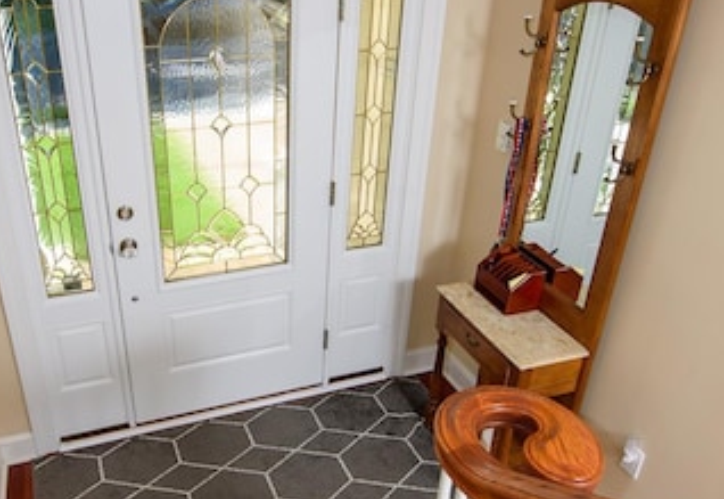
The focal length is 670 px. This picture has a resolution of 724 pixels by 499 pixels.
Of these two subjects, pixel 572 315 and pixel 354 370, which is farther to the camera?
pixel 354 370

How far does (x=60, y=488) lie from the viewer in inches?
100

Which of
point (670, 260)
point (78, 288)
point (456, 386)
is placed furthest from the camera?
point (456, 386)

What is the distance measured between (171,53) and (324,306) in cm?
129

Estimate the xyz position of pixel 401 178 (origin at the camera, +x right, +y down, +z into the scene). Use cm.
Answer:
(15, -30, 297)

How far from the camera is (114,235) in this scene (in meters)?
2.50

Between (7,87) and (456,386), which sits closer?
(7,87)

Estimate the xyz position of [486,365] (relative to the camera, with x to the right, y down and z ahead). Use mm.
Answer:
(442, 435, 2556)

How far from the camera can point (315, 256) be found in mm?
2948

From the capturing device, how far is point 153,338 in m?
2.76

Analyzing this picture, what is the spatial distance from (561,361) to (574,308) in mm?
203

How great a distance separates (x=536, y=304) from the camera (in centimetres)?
266

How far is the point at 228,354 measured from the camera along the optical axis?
2.96 metres

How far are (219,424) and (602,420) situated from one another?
5.17 ft

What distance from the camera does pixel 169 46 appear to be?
2.37 meters

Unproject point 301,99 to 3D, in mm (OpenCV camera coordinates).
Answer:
(-247, -575, 2630)

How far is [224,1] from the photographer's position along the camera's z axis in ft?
7.87

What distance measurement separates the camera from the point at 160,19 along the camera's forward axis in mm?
2319

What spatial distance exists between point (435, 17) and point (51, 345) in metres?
2.00

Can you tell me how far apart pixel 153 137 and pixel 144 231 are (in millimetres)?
368

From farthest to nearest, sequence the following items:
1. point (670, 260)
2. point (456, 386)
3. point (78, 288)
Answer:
point (456, 386), point (78, 288), point (670, 260)

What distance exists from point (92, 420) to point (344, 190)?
1.48m

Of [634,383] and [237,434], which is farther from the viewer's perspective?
[237,434]
